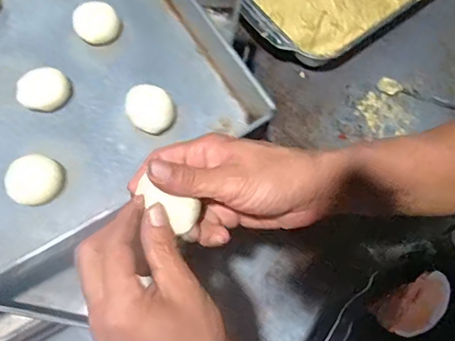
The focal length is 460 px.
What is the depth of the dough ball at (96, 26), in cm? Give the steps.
Opposite edges: (72, 23), (122, 23)
Real size ≈ 6.0 cm
Size in the image = 122 - 72 = 50 px
Distance = focal length × real size / size in the image = 460 × 6.0 / 50 = 55.2 cm
